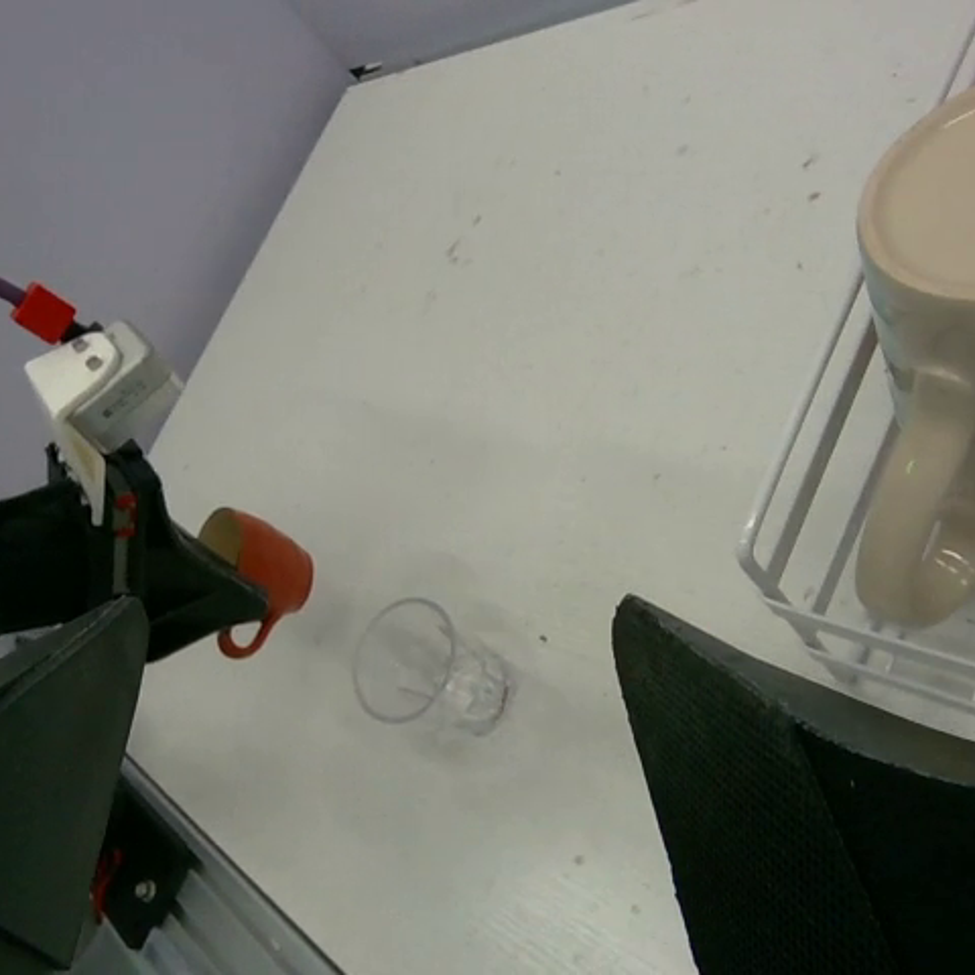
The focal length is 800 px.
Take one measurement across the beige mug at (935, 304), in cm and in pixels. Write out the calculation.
Real span ≈ 15.4 cm
Edges: (934, 622), (937, 108)
Span in pixels = √((937 - 934)² + (622 - 108)²) = 514 px
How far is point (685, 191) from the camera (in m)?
0.499
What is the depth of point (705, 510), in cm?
40.1
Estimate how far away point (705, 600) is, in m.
0.381
